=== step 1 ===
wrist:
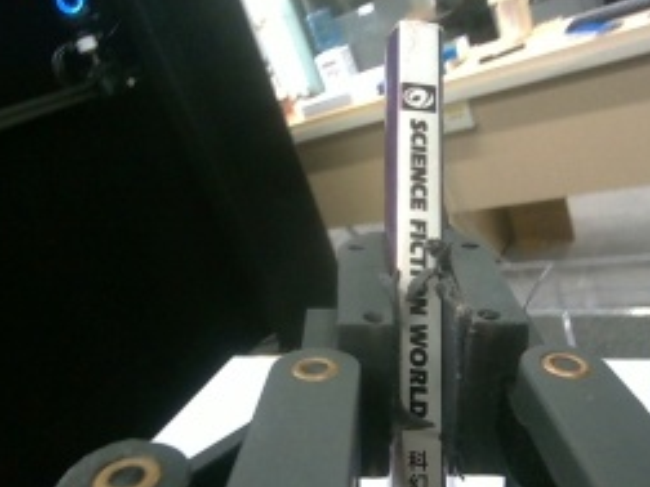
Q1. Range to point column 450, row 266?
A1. About 0.3 feet

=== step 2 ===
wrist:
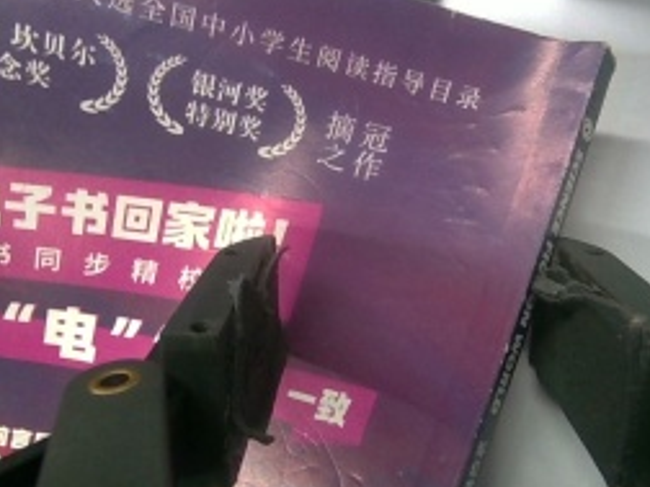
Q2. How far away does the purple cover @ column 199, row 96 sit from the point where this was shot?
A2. About 0.3 feet

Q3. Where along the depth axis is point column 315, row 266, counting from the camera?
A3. About 0.3 feet

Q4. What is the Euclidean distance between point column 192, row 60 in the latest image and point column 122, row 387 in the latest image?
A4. About 0.2 feet

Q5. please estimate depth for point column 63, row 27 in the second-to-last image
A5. About 4.5 feet

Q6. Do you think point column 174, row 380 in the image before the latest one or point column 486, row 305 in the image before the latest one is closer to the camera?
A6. Point column 486, row 305 in the image before the latest one

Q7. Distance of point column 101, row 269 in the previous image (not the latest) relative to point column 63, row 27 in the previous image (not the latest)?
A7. About 1.9 feet

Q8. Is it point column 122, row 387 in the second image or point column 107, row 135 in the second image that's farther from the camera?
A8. Point column 107, row 135 in the second image

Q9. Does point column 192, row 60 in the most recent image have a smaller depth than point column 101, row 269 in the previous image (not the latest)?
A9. Yes

